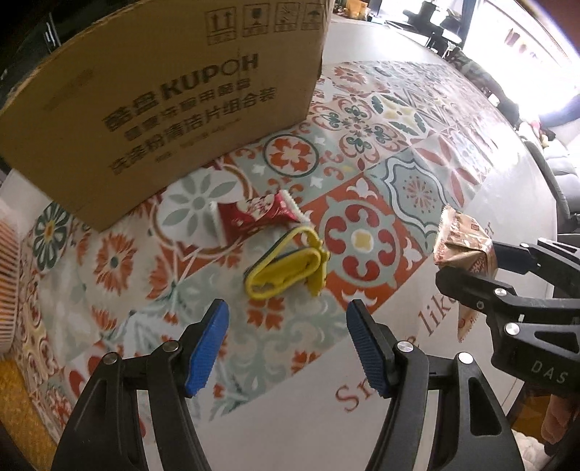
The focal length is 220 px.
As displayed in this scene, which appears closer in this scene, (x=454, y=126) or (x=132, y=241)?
(x=132, y=241)

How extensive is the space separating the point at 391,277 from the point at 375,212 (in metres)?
0.06

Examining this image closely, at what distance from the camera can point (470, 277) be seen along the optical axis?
8.9 centimetres

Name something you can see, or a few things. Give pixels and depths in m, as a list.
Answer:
- cardboard box (163, 109): 0.104 m
- red candy wrapper (254, 217): 0.152 m
- folded yellow strap (286, 268): 0.142 m

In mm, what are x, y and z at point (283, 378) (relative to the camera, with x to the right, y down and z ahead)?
(-3, 93, 138)

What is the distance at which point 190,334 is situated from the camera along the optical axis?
3.24 inches

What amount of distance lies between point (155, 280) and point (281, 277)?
98mm

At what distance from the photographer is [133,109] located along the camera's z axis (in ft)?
0.29

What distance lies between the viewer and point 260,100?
147mm

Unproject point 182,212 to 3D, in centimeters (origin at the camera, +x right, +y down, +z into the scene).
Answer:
(-8.7, -2.8, 16.8)

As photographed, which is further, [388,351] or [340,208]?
[340,208]

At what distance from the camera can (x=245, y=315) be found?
0.491ft

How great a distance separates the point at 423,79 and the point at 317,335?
0.51 meters

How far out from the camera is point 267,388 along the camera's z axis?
13.5 centimetres

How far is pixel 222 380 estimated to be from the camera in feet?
0.44

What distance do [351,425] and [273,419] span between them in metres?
0.06

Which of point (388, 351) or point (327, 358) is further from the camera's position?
point (327, 358)

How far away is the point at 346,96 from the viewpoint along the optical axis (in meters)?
0.23
